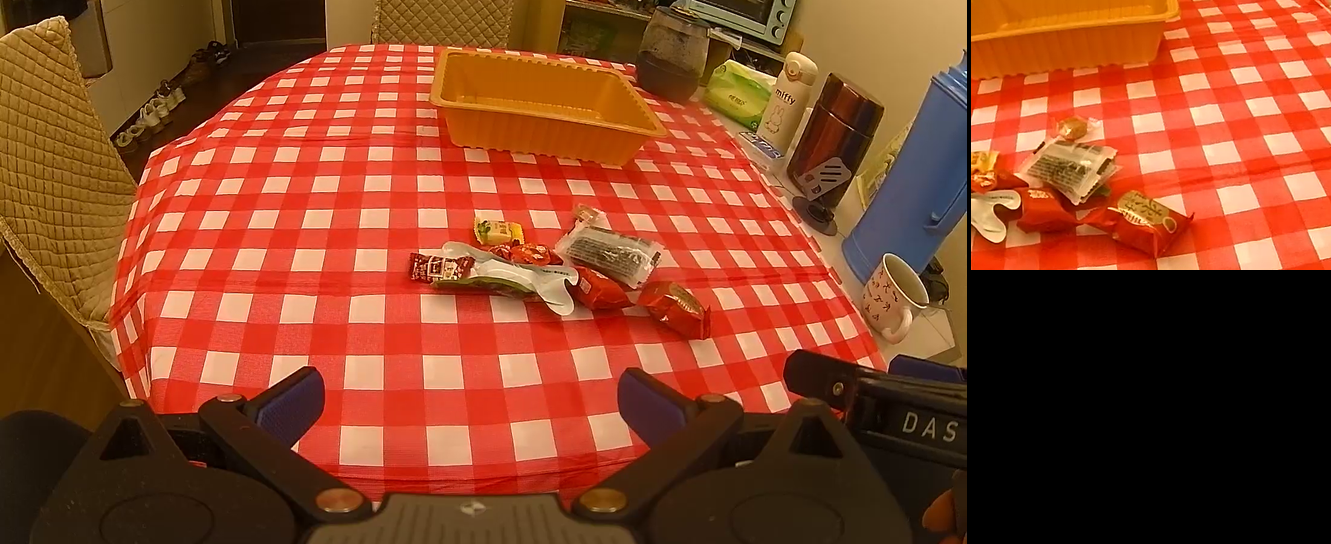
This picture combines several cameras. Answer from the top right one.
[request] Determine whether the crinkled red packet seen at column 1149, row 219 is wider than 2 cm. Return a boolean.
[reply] true
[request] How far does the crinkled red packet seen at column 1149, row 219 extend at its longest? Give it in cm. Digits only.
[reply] 5.2
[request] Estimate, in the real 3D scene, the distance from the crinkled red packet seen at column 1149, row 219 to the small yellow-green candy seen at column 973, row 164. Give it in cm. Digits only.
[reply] 17.8
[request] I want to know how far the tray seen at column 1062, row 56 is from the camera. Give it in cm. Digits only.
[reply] 50.3
